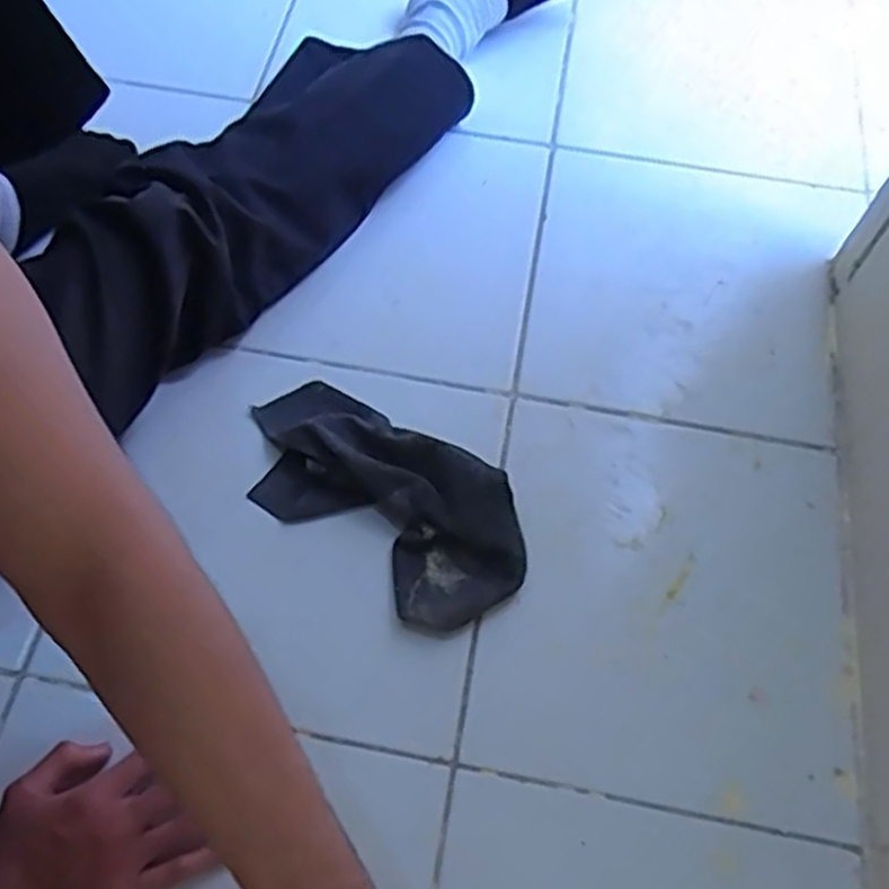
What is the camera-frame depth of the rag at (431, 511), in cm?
63.6
